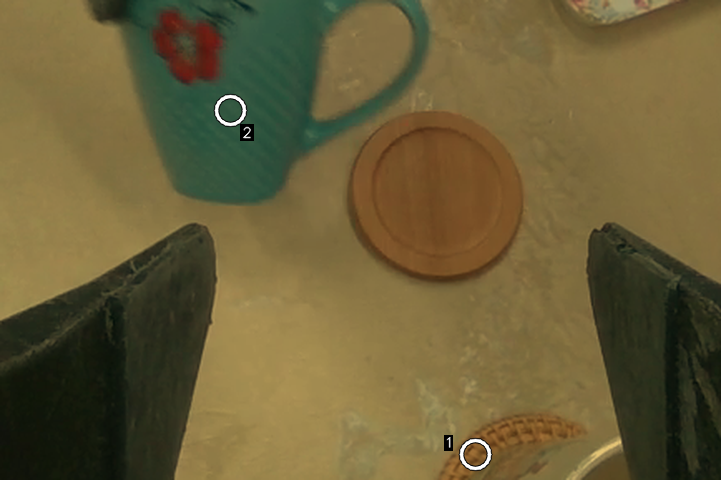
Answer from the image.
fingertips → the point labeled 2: 13.1 centimeters.
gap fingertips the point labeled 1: 22.2 centimeters.
